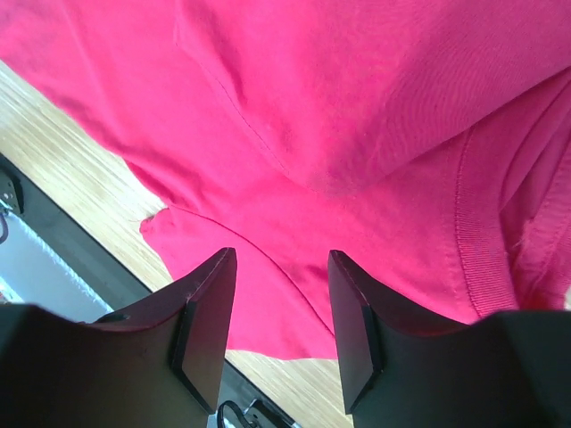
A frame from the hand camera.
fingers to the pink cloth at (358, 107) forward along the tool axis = 5.7 centimetres.
